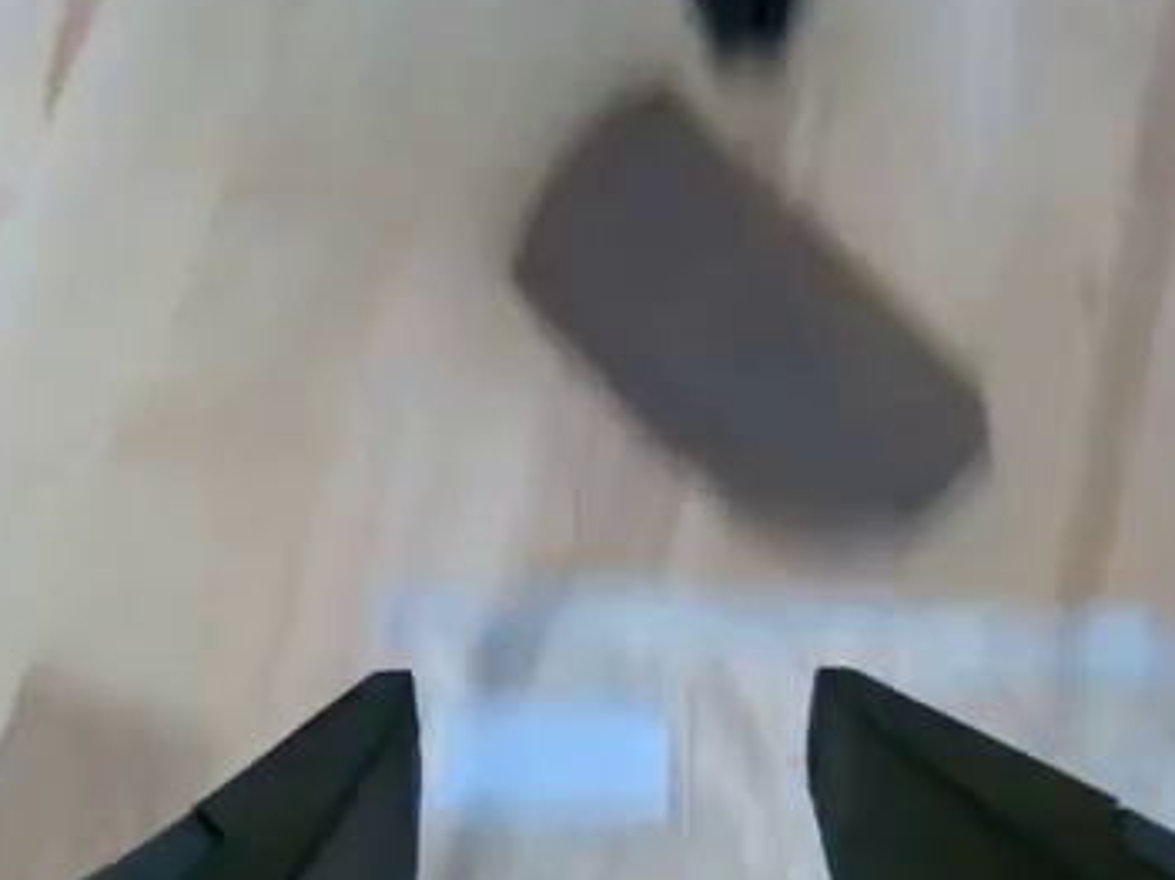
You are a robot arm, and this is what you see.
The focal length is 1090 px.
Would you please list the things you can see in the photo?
I can see a dark grey block-like object, a light wooden surface, two dark gripper fingers, a pale bluish-white area and part of a black item at the top edge.
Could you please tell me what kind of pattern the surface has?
It has a streaky wood-grain pattern.
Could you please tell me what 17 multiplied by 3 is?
It is 51.
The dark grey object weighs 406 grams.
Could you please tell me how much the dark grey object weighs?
406 grams
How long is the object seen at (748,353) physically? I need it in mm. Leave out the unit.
124
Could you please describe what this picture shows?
A blurry view from a gripper's camera shows a dark grey, rounded rectangular object on a light wooden surface, with two dark gripper fingers at the bottom and a pale, bluish-white area between them.
